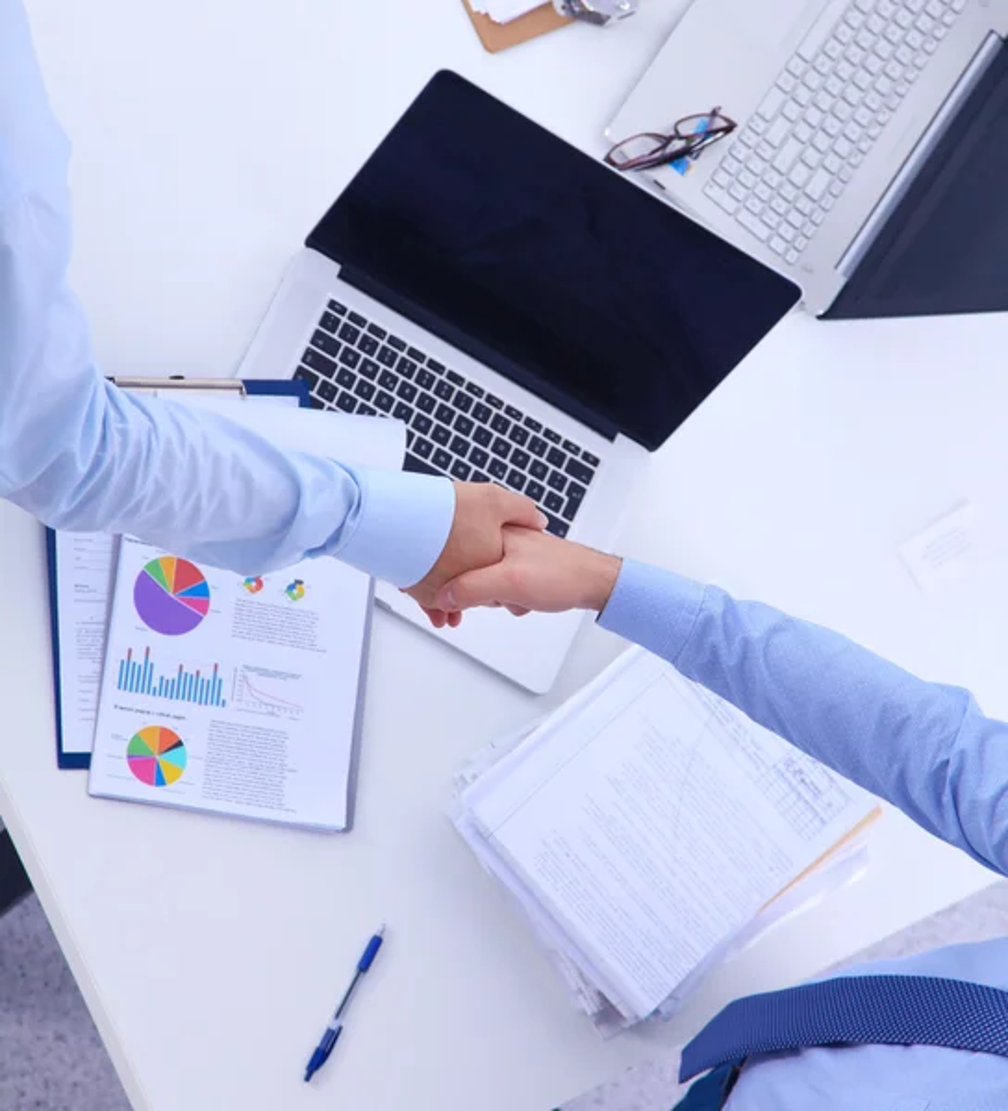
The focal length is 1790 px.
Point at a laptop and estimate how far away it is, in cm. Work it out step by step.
Location: (514, 328)
Edge pixels: (391, 134), (625, 511)
Apparent size = √((625 - 391)² + (511 - 134)²) = 444 px
Real size ≈ 37.7 cm
Distance from the camera = focal length · real size / apparent size = 1790 · 37.7 / 444 = 152.0 cm
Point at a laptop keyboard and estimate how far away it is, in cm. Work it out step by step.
Location: (443, 415)
Edge pixels: (310, 341), (584, 493)
Apparent size = √((584 - 310)² + (493 - 341)²) = 313 px
Real size ≈ 27.5 cm
Distance from the camera = focal length · real size / apparent size = 1790 · 27.5 / 313 = 157.3 cm
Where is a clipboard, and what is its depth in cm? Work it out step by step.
Location: (54, 549)
Edge pixels: (58, 767), (217, 378)
Apparent size = √((217 - 58)² + (767 - 378)²) = 420 px
Real size ≈ 35.1 cm
Distance from the camera = focal length · real size / apparent size = 1790 · 35.1 / 420 = 149.6 cm
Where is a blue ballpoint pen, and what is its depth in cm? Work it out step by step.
Location: (343, 1008)
Edge pixels: (306, 1082), (382, 926)
Apparent size = √((382 - 306)² + (1082 - 926)²) = 174 px
Real size ≈ 14.2 cm
Distance from the camera = focal length · real size / apparent size = 1790 · 14.2 / 174 = 146.1 cm
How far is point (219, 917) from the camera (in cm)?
147.3
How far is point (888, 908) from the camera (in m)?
1.606
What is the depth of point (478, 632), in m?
1.556
